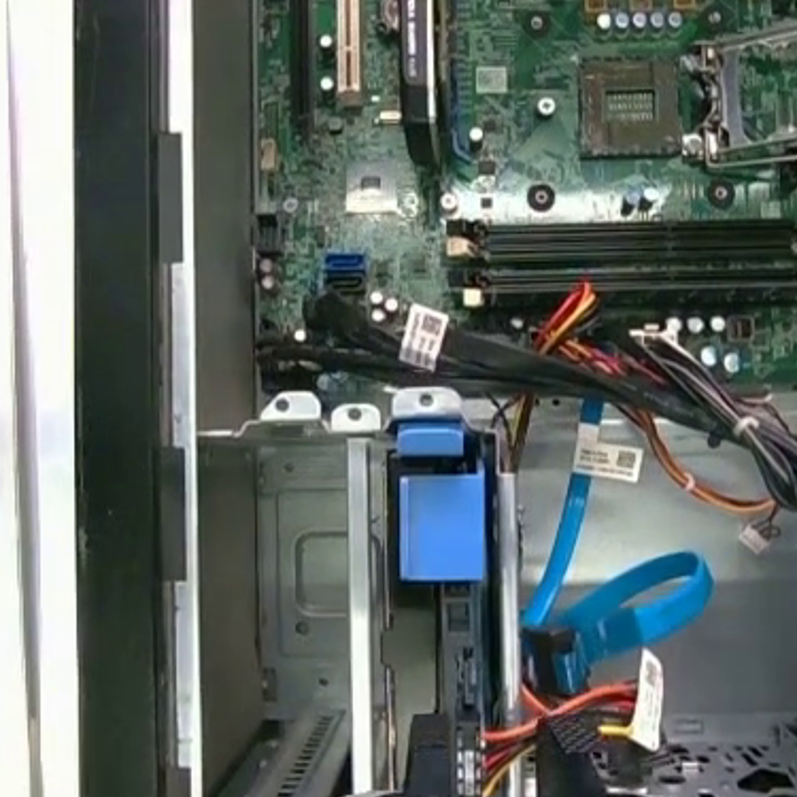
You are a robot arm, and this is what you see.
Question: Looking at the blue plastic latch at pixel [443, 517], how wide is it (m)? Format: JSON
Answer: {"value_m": 0.021}

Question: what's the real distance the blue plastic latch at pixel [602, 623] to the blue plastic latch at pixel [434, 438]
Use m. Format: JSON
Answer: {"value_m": 0.080}

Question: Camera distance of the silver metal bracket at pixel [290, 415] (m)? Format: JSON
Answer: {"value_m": 0.210}

